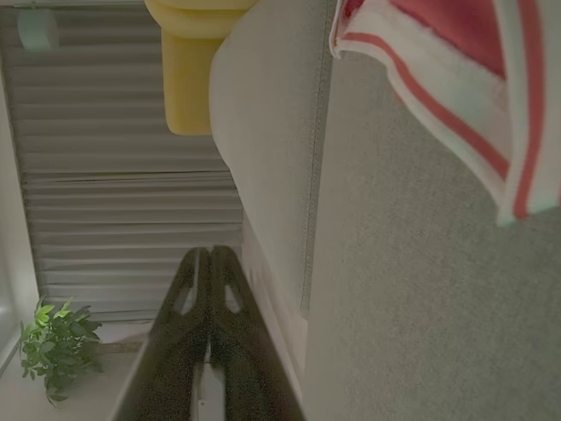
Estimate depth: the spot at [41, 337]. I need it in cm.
~303.4 centimeters
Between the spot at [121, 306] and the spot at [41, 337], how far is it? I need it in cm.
~100.9 centimeters
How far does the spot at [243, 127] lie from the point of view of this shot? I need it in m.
~0.998 meters
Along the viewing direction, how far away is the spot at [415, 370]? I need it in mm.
~229 millimeters
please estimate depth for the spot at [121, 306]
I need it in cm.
~399.7 centimeters
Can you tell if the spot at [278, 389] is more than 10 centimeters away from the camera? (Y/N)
N
